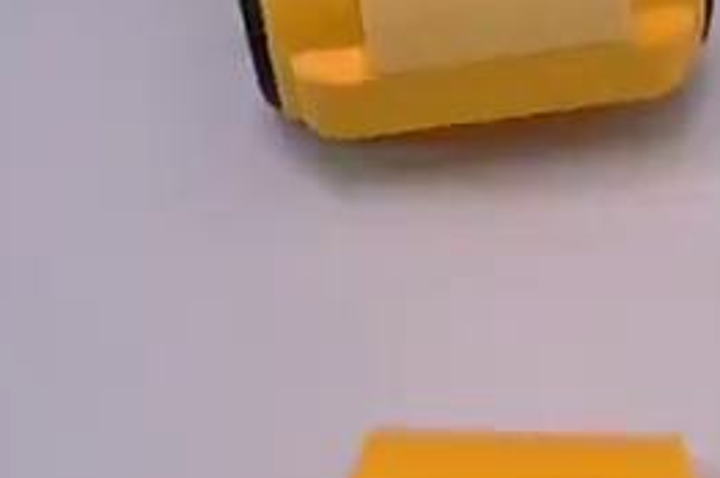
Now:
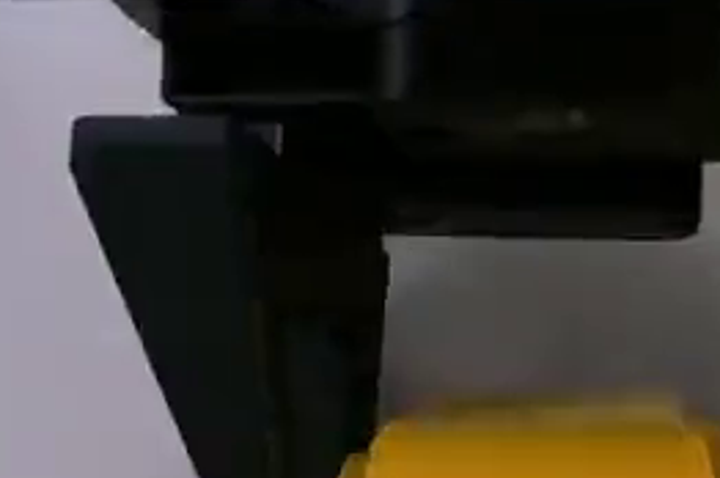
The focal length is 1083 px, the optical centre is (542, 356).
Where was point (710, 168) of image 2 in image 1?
out of view
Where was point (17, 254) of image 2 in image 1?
out of view
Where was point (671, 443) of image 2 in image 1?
moved
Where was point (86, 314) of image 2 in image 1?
out of view
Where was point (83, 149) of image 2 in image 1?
out of view
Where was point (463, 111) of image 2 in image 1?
out of view
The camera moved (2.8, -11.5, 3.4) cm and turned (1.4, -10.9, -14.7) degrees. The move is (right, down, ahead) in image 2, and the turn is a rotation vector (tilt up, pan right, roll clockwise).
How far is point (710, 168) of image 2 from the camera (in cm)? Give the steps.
In image 1: out of view, so can't triangulate
Depth ≈ 21.1 cm
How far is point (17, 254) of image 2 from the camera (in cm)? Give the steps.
In image 1: out of view, so can't triangulate
Depth ≈ 20.0 cm
